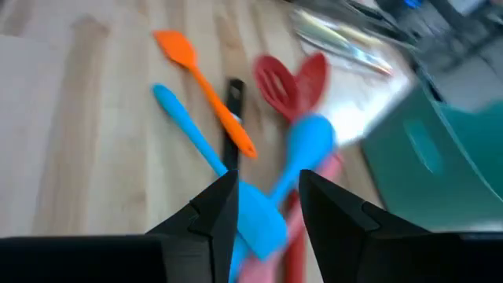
The straight-line distance between the gripper tips and the red slotted spatula at column 273, row 85 is 230 millimeters.
To touch the orange spatula at column 203, row 85, the robot must shift its gripper 65 millimeters left, 11 millimeters up and 207 millimeters forward.
